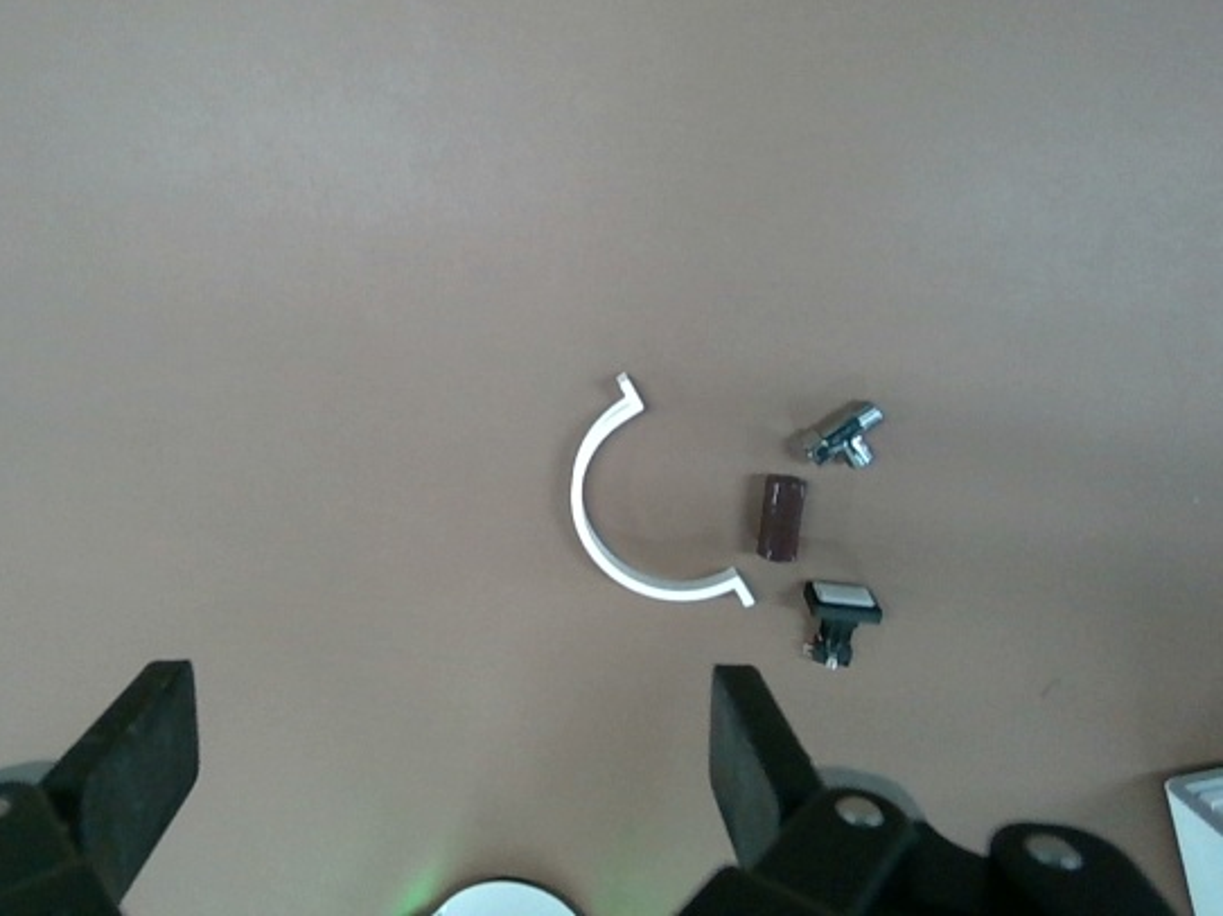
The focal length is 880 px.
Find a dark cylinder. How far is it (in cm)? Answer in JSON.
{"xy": [779, 533], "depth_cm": 64.8}
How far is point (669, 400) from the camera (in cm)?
66.6
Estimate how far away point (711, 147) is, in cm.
63.5
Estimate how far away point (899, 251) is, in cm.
63.4
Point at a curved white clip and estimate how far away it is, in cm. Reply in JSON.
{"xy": [723, 583], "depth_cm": 66.3}
